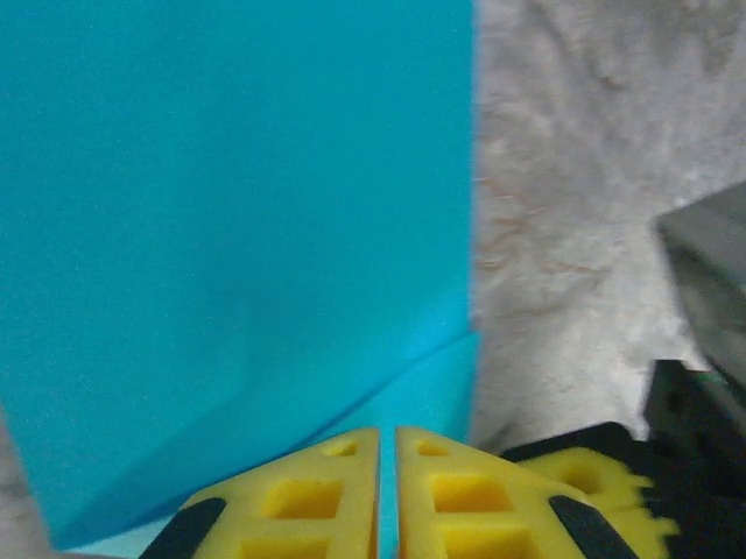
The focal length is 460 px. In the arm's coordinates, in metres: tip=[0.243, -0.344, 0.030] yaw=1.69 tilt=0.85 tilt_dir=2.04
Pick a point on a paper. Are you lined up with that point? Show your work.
Paper: at (234, 233)
Spot straight below the gripper: (349, 433)
Error right in the image ≈ -0.025 m
Error up in the image ≈ 0.046 m
Image right, in the arm's axes = (cos(yaw), sin(yaw)) = (cos(1.69), sin(1.69)) = (-0.119, 0.993)
Image up, in the arm's axes = (-sin(yaw), cos(yaw)) = (-0.993, -0.119)
Move = error right × image right + error up × image up = -0.025 × (-0.119, 0.993) + 0.046 × (-0.993, -0.119) = (-0.043, -0.030) m
Target = tip + move = (0.243, -0.344) + (-0.043, -0.030) = (0.200, -0.374) m
Length of the move = √((-0.043)² + (-0.030)²) = 0.052 m
Lined up (within 0.02 m)? 0.052 ≥ 0.02, so no
